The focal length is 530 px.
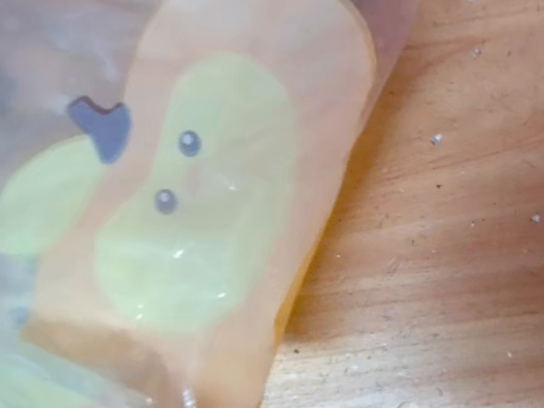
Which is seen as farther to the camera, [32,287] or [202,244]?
[32,287]

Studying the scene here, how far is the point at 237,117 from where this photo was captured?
0.565 ft

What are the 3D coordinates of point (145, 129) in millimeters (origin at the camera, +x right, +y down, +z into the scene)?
(-36, -22, 185)

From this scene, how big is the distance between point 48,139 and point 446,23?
0.467 ft

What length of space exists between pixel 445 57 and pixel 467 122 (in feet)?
0.070

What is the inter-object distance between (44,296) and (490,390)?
0.144m

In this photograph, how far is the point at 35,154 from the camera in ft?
0.711

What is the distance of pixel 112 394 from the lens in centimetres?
18.8

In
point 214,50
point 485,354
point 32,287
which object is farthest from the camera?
point 32,287

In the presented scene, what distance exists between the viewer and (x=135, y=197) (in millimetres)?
184

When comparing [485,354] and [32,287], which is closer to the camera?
[485,354]

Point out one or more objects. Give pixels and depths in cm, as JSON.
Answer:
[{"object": "bags", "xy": [199, 173], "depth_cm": 17.5}]

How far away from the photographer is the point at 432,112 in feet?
0.544

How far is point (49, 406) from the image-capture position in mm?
208

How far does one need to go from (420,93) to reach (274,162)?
0.166 feet

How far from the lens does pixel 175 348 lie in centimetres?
17.3

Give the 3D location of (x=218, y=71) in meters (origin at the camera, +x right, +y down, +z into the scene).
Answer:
(-0.013, -0.038, 0.175)

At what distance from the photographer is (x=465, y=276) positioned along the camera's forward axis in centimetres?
15.9
